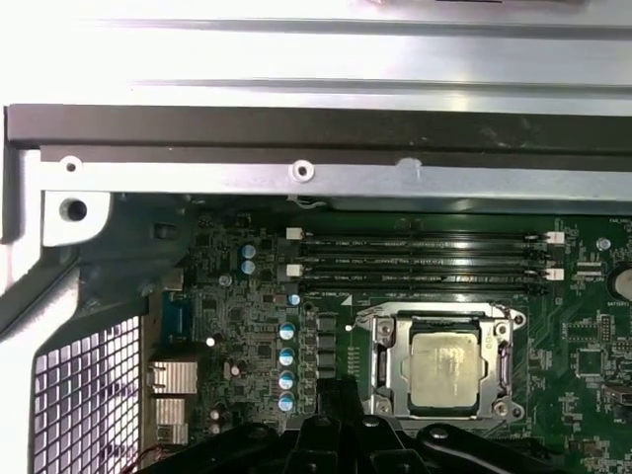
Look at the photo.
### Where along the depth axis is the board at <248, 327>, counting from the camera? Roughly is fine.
9 inches

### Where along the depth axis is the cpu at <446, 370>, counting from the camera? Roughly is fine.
9 inches

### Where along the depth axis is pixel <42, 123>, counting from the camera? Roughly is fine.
3 inches

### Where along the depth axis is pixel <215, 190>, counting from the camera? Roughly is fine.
3 inches

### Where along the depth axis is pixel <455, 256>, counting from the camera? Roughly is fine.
9 inches

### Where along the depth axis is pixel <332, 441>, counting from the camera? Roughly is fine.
4 inches

